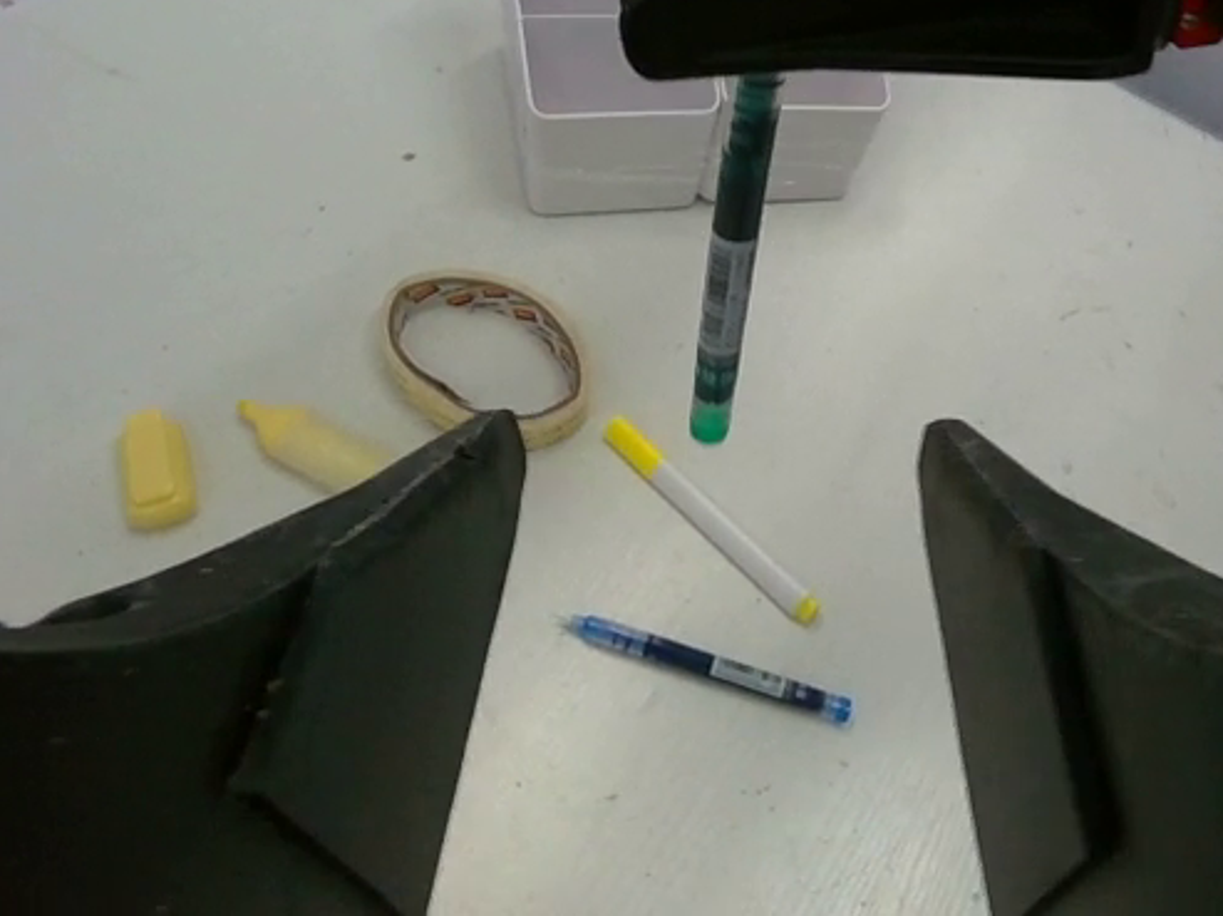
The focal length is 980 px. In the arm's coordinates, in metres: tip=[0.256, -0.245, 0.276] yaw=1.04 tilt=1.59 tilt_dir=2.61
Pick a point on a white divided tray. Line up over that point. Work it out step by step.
White divided tray: pixel (613, 140)
Spot straight below the gripper: (589, 838)
Error right in the picture: about -0.027 m (measured parallel to the ground, though from here the point appears right of the landing spot)
Error up in the picture: about 0.296 m
Picture right, in the arm's axes = (cos(yaw), sin(yaw)) = (cos(1.04), sin(1.04)) = (0.506, 0.862)
Picture up, in the arm's axes = (-sin(yaw), cos(yaw)) = (-0.862, 0.506)
Move = error right * picture right + error up * picture up = -0.027 * (0.506, 0.862) + 0.296 * (-0.862, 0.506) = (-0.269, 0.127) m
Target = tip + move = (0.256, -0.245) + (-0.269, 0.127) = (-0.013, -0.118) m
Distance to move = sqrt((-0.269)^2 + 0.127^2) = 0.297 m
Already lined up (within 0.02 m)? 0.297 >= 0.02, so no
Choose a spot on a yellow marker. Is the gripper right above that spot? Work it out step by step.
Yellow marker: pixel (626, 438)
Spot straight below the gripper: (589, 838)
Error right in the picture: about -0.002 m
Error up in the picture: about 0.160 m
Picture right, in the arm's axes = (cos(yaw), sin(yaw)) = (cos(1.04), sin(1.04)) = (0.506, 0.862)
Picture up, in the arm's axes = (-sin(yaw), cos(yaw)) = (-0.862, 0.506)
Move = error right * picture right + error up * picture up = -0.002 * (0.506, 0.862) + 0.160 * (-0.862, 0.506) = (-0.139, 0.079) m
Target = tip + move = (0.256, -0.245) + (-0.139, 0.079) = (0.117, -0.166) m
Distance to move = sqrt((-0.139)^2 + 0.079^2) = 0.160 m
Lined up (within 0.02 m)? 0.160 >= 0.02, so no
